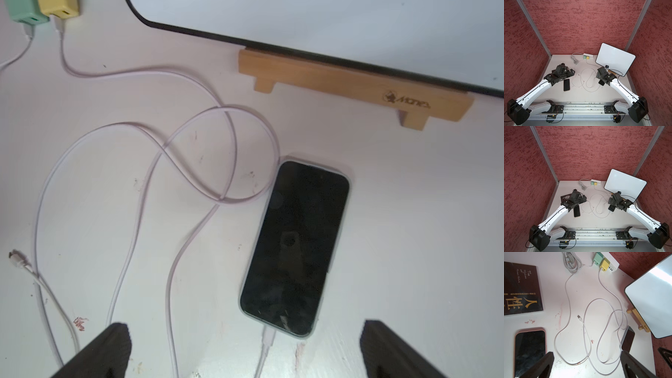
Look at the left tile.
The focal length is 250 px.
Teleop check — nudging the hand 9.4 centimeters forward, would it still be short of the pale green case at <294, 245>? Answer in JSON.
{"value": true}
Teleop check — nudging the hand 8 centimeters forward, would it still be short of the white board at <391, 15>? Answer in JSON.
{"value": true}
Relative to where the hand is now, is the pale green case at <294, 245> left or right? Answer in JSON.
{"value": "right"}
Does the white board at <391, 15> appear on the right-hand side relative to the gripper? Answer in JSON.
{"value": true}
